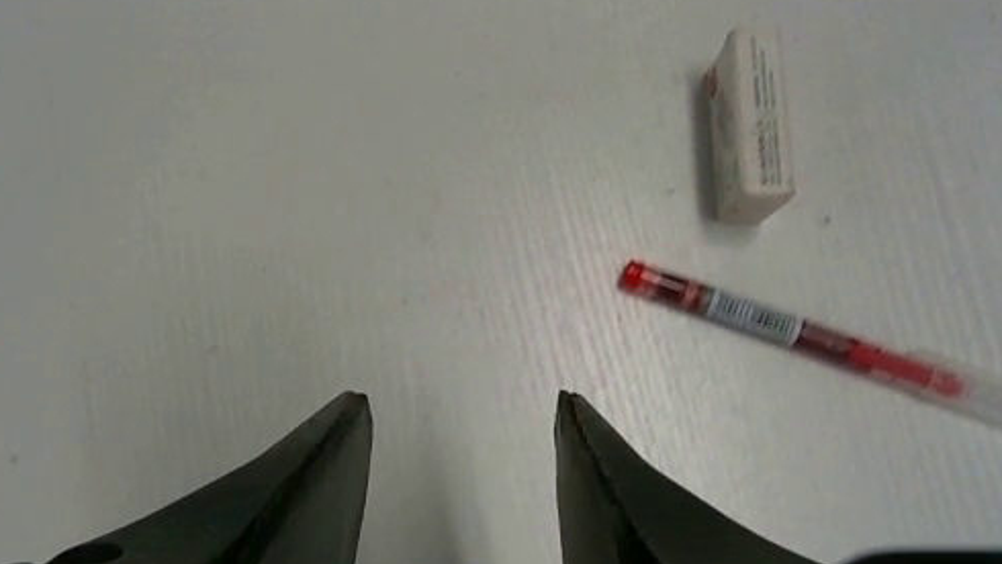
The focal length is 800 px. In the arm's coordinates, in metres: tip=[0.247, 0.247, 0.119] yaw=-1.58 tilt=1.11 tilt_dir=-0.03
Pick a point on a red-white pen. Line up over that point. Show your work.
Red-white pen: at (1000, 403)
Going straight down, the gripper lands at: (463, 450)
Offset right in the picture: about 0.172 m
Offset up in the picture: about 0.016 m
Picture right, in the arm's axes = (cos(yaw), sin(yaw)) = (cos(-1.58), sin(-1.58)) = (-0.009, -1.000)
Picture up, in the arm's axes = (-sin(yaw), cos(yaw)) = (1.000, -0.009)
Move = offset right * picture right + offset up * picture up = 0.172 * (-0.009, -1.000) + 0.016 * (1.000, -0.009) = (0.014, -0.172) m
New position = tip + move = (0.247, 0.247) + (0.014, -0.172) = (0.261, 0.075) m
Distance to move = sqrt(0.014^2 + (-0.172)^2) = 0.173 m
Lined up before the move (within 0.02 m)? 0.173 >= 0.02, so no
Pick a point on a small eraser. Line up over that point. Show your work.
Small eraser: at (747, 82)
Going straight down, the gripper lands at: (463, 450)
Offset right in the picture: about 0.085 m
Offset up in the picture: about 0.110 m
Picture right, in the arm's axes = (cos(yaw), sin(yaw)) = (cos(-1.58), sin(-1.58)) = (-0.009, -1.000)
Picture up, in the arm's axes = (-sin(yaw), cos(yaw)) = (1.000, -0.009)
Move = offset right * picture right + offset up * picture up = 0.085 * (-0.009, -1.000) + 0.110 * (1.000, -0.009) = (0.109, -0.086) m
New position = tip + move = (0.247, 0.247) + (0.109, -0.086) = (0.356, 0.161) m
Distance to move = sqrt(0.109^2 + (-0.086)^2) = 0.139 m
Lined up before the move (within 0.02 m)? 0.139 >= 0.02, so no
